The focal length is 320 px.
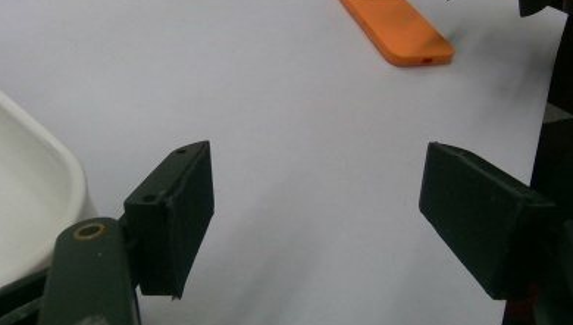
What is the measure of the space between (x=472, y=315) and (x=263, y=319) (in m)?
0.111

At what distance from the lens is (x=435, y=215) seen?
101 millimetres

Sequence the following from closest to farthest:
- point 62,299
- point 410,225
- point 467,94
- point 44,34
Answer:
point 62,299 → point 410,225 → point 44,34 → point 467,94

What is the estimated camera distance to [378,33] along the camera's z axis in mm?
310

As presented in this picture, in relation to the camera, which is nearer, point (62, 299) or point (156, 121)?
point (62, 299)

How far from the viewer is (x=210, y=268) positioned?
162mm

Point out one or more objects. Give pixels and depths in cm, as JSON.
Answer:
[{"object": "case", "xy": [393, 19], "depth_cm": 33.1}]

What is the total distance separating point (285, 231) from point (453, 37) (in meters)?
0.304

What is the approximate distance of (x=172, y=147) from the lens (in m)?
0.203

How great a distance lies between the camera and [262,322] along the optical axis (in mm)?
151

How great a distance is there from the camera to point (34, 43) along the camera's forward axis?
0.241m

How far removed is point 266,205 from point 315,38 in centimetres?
18.9

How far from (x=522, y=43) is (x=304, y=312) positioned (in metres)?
0.393

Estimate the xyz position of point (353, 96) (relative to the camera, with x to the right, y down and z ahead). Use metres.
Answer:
(0.055, -0.055, 0.263)

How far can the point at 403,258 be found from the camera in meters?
0.183

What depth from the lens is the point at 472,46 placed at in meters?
0.342

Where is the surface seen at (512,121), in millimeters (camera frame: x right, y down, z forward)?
(196, -36, 276)
